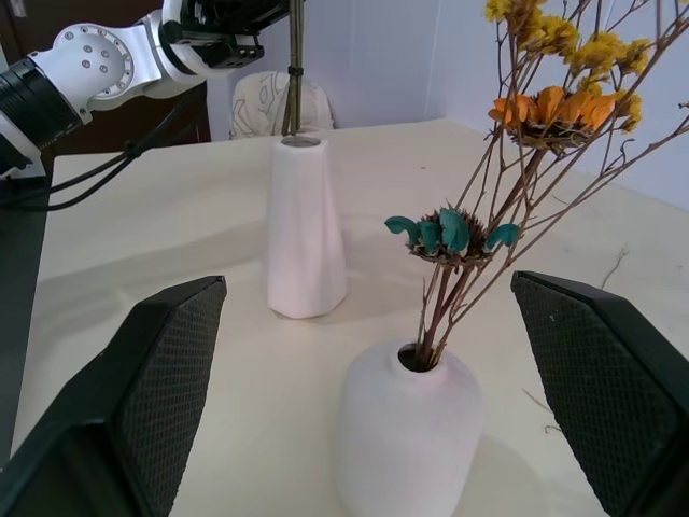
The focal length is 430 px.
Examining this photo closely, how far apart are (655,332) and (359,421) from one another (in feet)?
0.513

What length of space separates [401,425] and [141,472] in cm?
15.3

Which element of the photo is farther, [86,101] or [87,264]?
[87,264]

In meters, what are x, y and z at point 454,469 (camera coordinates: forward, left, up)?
(0.199, -0.056, -0.101)

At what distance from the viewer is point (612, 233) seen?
1.785 ft

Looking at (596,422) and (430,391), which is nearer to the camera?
(596,422)

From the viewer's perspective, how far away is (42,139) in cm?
31.6

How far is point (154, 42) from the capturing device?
0.322m

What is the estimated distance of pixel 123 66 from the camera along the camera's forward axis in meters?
0.320

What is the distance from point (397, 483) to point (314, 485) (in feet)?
0.193

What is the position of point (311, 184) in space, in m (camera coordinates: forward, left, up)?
(0.320, 0.019, 0.054)

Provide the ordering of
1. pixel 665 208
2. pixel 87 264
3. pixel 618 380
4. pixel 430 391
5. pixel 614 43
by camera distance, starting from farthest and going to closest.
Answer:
pixel 665 208, pixel 87 264, pixel 430 391, pixel 614 43, pixel 618 380

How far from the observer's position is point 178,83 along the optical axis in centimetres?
34.5

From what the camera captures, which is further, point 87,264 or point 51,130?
point 87,264

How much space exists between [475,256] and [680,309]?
378mm

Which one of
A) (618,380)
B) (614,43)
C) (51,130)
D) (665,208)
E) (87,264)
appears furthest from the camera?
(665,208)

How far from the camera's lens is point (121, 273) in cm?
41.8

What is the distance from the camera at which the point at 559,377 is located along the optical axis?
0.083 metres

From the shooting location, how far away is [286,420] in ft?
0.919

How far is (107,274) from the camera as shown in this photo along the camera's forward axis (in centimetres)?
41.4

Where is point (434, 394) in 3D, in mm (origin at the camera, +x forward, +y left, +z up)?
(191, -44, -63)

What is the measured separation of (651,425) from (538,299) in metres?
0.036

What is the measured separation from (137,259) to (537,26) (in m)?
0.416
